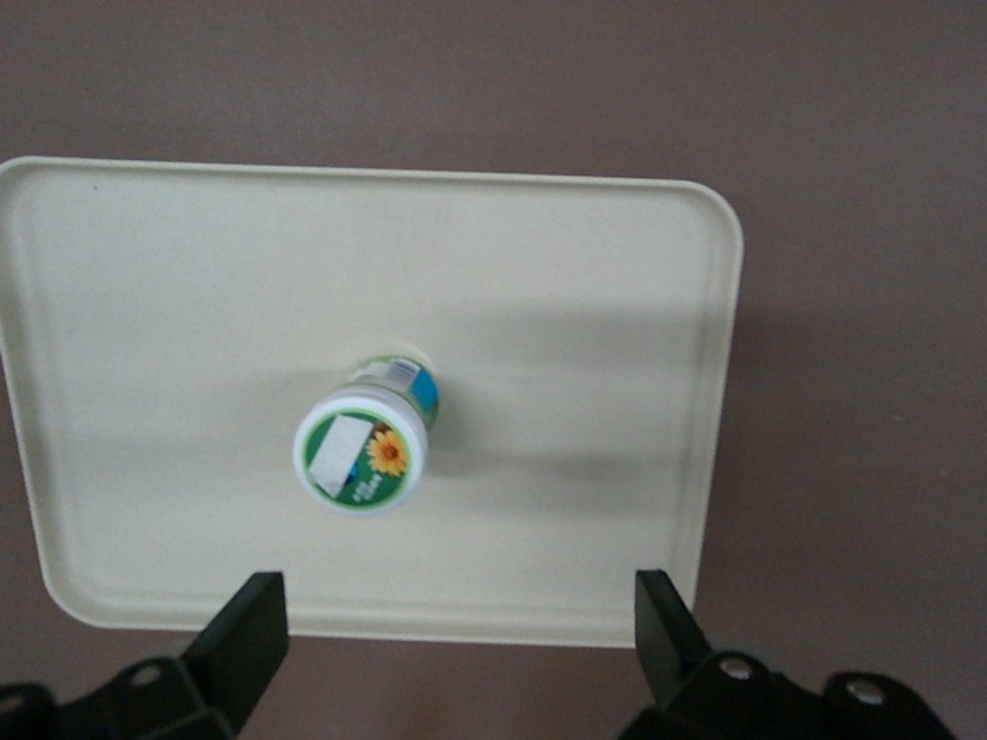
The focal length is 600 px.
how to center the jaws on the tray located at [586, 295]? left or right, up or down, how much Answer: 5.4 cm right; 7.2 cm up
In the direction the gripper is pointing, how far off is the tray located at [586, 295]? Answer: 16.8 cm
